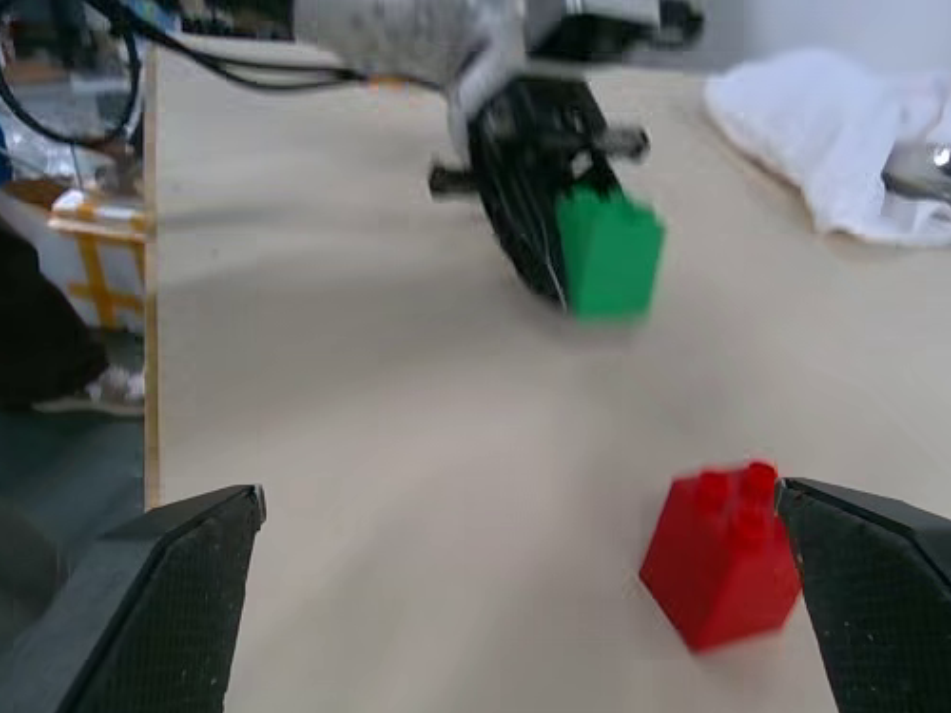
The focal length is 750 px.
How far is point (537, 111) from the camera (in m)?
0.30
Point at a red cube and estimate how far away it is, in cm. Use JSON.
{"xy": [721, 556], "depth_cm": 18.4}
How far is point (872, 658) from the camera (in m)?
0.08
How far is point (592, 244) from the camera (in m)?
0.28
